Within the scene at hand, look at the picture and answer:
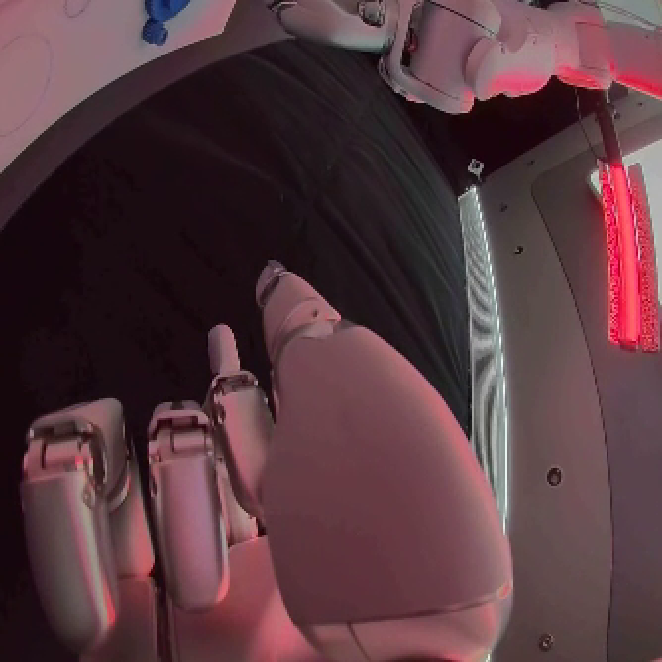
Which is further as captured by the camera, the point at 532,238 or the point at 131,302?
the point at 532,238

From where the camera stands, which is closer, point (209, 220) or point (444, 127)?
point (209, 220)

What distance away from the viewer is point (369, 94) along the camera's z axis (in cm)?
188.2

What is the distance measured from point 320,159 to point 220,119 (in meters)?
0.442

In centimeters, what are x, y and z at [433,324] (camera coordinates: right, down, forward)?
(52.9, -3.7, 134.8)

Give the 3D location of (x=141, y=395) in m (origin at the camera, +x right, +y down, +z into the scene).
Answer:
(-0.369, 0.092, 0.433)

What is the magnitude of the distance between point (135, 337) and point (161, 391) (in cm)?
10.7

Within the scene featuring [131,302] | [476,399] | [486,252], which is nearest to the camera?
[131,302]

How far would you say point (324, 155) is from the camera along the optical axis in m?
1.111

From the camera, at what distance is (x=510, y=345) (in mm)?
1580

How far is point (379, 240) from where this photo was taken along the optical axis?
1.202 meters

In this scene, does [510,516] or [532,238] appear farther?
[532,238]

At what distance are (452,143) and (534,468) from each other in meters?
2.786

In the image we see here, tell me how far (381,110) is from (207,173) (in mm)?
1808

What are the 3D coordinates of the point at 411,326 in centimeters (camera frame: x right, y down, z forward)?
(36.0, -2.2, 118.2)

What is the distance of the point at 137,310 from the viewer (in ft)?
1.546

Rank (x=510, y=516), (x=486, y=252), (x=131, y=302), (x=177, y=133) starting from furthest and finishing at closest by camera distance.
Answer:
(x=486, y=252) > (x=510, y=516) > (x=177, y=133) > (x=131, y=302)

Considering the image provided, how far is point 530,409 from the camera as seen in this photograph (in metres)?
1.273

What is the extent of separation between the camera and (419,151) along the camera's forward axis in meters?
2.243

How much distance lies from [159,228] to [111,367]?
0.952ft

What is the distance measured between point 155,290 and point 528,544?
1650 millimetres

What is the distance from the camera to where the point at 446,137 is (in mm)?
2670

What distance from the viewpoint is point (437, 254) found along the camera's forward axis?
5.555 feet
